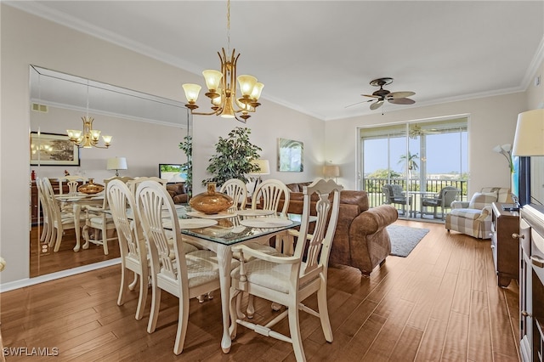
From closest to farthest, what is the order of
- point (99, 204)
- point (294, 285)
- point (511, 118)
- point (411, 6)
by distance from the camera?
point (294, 285) → point (411, 6) → point (99, 204) → point (511, 118)

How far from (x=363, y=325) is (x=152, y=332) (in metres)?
1.47

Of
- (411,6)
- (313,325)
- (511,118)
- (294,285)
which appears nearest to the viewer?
(294,285)

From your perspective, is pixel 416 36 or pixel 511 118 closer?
pixel 416 36

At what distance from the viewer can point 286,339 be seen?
1.53 metres

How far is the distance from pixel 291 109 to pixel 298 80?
1.56 meters

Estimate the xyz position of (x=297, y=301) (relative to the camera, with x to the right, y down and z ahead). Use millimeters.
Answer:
(141, 677, 1502)

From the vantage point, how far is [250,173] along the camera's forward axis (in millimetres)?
4637

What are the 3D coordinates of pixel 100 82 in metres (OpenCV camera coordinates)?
(-1.91, -1.10, 2.98)

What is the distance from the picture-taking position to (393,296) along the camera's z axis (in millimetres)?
2355

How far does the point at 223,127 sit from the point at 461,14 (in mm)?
3322

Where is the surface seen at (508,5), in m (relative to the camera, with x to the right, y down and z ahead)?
(2.25, -1.67, 2.54)

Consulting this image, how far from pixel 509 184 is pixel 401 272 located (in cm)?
380

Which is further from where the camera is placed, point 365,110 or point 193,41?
point 365,110

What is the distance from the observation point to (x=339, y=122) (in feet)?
23.5

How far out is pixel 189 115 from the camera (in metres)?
3.86

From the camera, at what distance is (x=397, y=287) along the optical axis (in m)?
2.54

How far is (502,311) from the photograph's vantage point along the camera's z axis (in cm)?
210

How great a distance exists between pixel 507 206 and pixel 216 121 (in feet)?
12.9

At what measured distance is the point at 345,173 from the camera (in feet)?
23.2

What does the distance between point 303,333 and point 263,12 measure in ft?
9.25

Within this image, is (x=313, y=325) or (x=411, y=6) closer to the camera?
(x=313, y=325)

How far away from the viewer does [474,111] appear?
17.5ft
